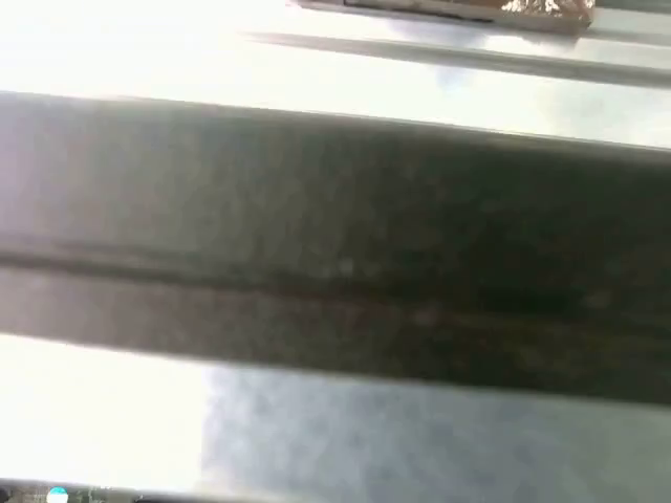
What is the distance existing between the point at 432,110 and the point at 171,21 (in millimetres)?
136

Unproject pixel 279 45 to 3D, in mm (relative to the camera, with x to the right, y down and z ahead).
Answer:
(-26, -104, 203)

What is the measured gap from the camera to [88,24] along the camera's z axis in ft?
0.663

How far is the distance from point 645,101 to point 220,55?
20.9cm

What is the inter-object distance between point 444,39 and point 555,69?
57 mm

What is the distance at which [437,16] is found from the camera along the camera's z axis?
0.205 metres

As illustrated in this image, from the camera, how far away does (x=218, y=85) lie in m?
0.201

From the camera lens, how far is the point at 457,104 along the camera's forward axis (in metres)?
0.202

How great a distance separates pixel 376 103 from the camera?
0.202 meters

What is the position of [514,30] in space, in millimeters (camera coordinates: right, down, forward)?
(90, -112, 205)

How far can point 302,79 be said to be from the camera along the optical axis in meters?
0.202

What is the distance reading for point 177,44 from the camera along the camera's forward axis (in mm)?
203

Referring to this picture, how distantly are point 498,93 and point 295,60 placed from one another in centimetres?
10.1

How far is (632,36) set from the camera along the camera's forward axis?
205 millimetres
